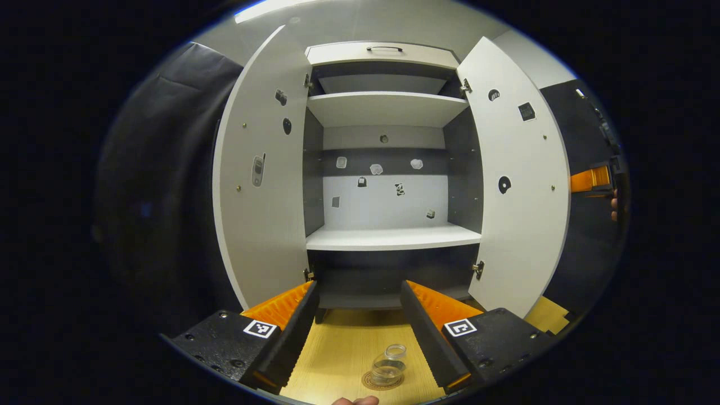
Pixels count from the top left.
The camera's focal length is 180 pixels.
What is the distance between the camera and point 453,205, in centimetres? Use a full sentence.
The camera is separated from point 453,205 by 61.2 cm.

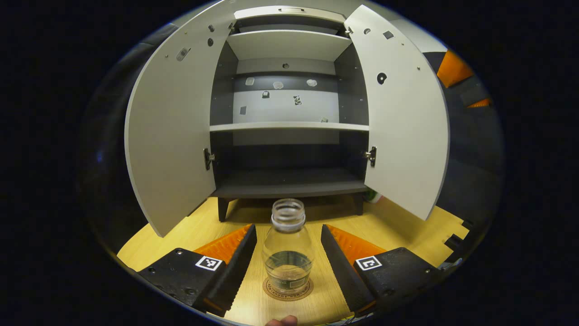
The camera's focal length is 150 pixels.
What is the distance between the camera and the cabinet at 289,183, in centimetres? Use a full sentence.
The camera is separated from the cabinet at 289,183 by 45.3 cm.

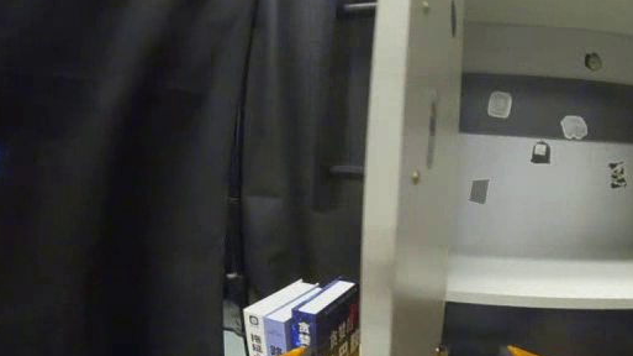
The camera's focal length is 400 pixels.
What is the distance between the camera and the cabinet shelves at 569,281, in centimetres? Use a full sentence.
The camera is separated from the cabinet shelves at 569,281 by 39.3 cm.

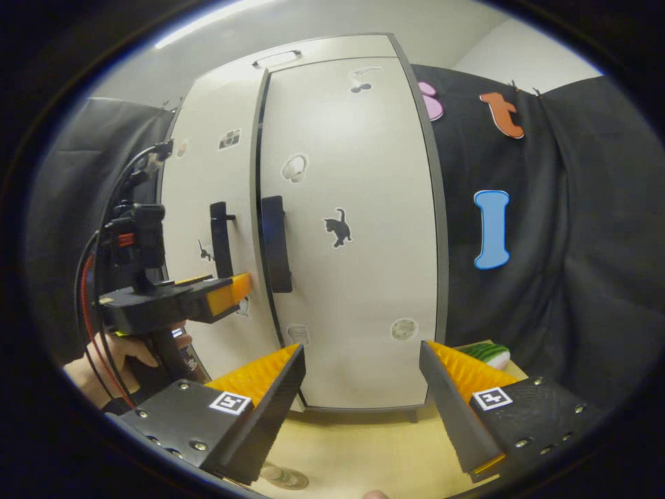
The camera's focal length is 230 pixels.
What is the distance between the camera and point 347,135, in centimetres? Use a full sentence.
The camera is separated from point 347,135 by 28.4 cm.

